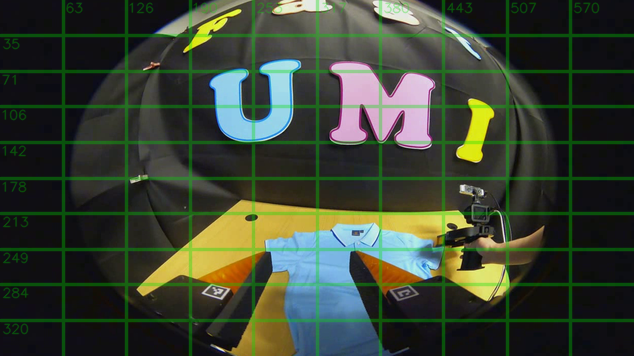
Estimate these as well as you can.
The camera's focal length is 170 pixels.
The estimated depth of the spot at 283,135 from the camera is 19.7 inches.
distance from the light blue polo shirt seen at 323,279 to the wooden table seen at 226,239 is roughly 13.5 inches
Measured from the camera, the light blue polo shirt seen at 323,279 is 12.7 inches away.
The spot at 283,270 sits 13.7 inches from the camera.
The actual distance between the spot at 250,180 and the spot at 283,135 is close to 10.1 inches.
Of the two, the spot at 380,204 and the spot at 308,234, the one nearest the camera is the spot at 308,234.
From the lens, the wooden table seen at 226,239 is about 17.6 inches away.
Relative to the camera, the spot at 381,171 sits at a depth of 21.0 inches.
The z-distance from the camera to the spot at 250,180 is 24.2 inches.
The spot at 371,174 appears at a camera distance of 21.5 inches.
